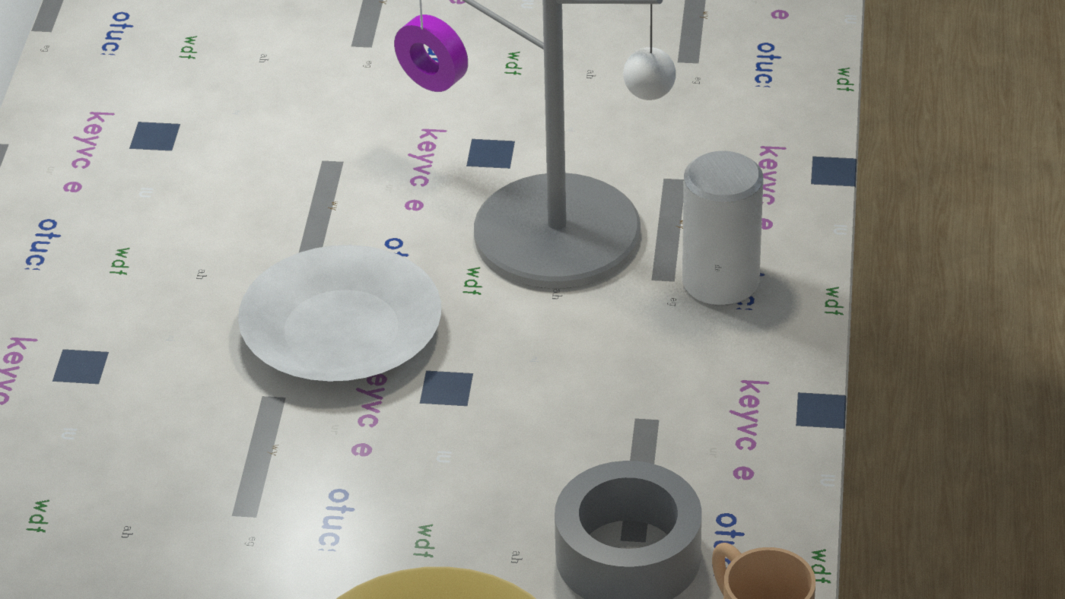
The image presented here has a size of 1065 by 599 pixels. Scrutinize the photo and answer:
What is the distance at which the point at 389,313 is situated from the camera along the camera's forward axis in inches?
99.97

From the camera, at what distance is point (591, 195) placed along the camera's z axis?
2.634 metres

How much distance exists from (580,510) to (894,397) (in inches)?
60.22

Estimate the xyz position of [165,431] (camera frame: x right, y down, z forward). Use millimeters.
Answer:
(-299, 108, 2444)

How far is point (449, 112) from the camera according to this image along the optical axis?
108.21 inches

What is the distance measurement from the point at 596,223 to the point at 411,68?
0.688ft

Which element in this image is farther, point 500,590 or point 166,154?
point 166,154

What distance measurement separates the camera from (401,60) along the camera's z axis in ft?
8.551

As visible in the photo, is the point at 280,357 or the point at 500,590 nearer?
the point at 500,590

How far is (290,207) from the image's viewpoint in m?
2.652

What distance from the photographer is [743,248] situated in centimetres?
250.2

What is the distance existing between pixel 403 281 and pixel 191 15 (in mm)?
462

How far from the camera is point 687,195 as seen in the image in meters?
2.484

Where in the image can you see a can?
[722,227]

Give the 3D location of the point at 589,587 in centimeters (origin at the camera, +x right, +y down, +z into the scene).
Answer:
(4.3, 21.9, 228.4)

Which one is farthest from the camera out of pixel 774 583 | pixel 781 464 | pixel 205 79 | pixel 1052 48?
pixel 1052 48

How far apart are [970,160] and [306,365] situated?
1.839m

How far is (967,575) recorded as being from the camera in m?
3.553
